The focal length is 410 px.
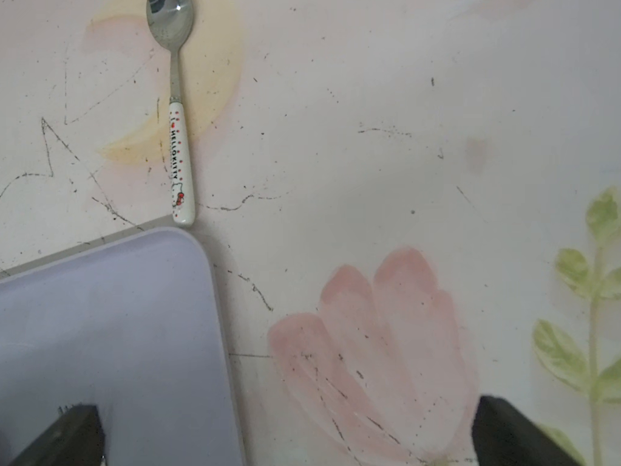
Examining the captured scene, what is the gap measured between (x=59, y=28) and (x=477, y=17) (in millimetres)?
324

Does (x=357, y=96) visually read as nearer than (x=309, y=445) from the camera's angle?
No

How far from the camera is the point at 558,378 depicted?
213mm

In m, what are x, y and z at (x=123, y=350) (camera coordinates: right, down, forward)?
(-0.118, 0.068, 0.256)

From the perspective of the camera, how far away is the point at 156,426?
24.4cm

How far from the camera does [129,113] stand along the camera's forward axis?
0.29 metres

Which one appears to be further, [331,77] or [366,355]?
[331,77]

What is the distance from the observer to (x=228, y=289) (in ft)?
0.83

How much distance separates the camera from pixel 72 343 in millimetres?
263

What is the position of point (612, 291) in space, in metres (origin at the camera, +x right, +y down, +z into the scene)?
(0.147, 0.025, 0.214)

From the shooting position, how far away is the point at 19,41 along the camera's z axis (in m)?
0.32

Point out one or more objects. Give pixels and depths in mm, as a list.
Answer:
- counter [399, 87]: 250 mm

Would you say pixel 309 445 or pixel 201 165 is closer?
pixel 309 445

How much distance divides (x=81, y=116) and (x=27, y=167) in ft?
0.19

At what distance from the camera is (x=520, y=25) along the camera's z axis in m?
0.24

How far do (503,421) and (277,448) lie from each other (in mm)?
169

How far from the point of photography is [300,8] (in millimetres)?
273

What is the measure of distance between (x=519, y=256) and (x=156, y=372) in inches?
8.45
